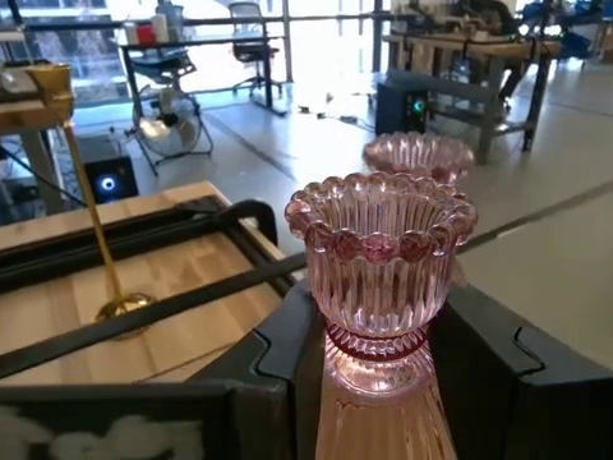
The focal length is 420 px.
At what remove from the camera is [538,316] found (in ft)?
5.156

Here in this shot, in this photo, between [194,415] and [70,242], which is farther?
[70,242]

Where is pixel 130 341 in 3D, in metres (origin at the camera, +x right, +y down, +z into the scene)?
(-0.164, 0.105, 0.405)

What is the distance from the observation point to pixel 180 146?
10.601 feet

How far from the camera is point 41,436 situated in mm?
35

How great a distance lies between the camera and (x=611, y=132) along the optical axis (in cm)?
343.8

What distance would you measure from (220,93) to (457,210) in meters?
5.060

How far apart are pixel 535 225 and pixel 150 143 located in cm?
265.2

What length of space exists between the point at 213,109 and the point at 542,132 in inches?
130.32

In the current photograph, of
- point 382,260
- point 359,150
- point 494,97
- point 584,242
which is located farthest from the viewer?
point 359,150

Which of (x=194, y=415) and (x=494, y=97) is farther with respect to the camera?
(x=494, y=97)

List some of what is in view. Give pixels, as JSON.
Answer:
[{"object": "pink glass holder", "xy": [381, 286]}]

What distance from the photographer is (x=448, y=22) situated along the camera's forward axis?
10.452 ft

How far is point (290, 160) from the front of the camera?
3174 mm

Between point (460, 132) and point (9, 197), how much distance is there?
3.035m

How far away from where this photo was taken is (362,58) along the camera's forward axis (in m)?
5.037

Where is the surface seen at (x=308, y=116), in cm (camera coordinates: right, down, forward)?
(2.9, -114.6, 418.5)

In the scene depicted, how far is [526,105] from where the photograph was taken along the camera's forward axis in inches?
129.61
